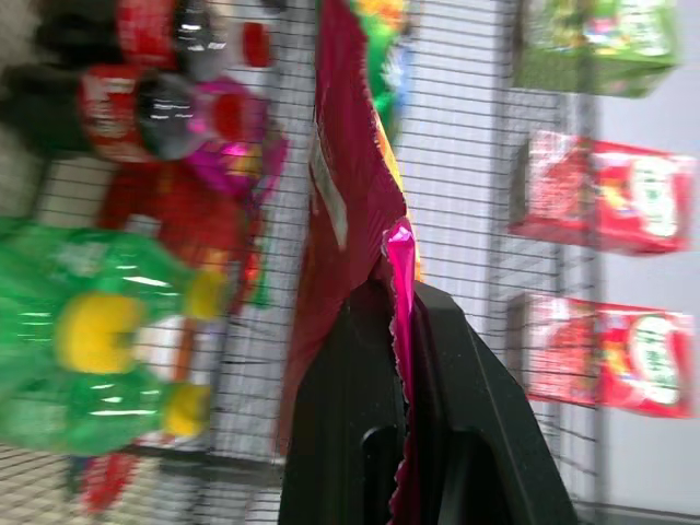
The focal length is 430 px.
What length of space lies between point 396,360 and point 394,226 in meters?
0.022

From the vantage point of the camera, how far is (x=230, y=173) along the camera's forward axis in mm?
486

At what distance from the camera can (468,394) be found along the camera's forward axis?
6.2 cm

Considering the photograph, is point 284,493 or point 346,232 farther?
point 346,232

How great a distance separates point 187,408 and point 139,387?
0.102 ft

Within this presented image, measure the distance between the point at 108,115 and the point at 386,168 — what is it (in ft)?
0.788

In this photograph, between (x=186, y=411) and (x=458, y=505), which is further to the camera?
(x=186, y=411)

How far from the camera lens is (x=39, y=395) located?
209 mm

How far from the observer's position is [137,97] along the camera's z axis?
260 mm

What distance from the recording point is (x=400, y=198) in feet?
0.256

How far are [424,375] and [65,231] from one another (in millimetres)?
245

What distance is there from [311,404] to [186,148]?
0.269 meters

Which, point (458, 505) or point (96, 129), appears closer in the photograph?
point (458, 505)

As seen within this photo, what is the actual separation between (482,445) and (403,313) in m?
0.023

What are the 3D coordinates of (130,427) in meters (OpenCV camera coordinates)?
(-0.117, 0.090, 0.232)

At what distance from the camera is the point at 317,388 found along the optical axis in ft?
0.207

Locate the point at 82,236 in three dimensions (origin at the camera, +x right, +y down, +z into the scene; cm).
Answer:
(-14.6, -1.4, 23.7)

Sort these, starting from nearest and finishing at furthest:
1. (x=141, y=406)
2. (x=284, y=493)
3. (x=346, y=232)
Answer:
1. (x=284, y=493)
2. (x=346, y=232)
3. (x=141, y=406)

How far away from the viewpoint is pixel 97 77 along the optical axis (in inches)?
10.04

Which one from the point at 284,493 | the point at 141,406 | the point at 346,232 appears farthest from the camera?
the point at 141,406

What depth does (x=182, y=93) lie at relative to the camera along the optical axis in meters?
0.271

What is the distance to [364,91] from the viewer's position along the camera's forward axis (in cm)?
10.6

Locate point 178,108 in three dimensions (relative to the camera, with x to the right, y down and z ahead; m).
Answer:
(-0.106, -0.097, 0.271)
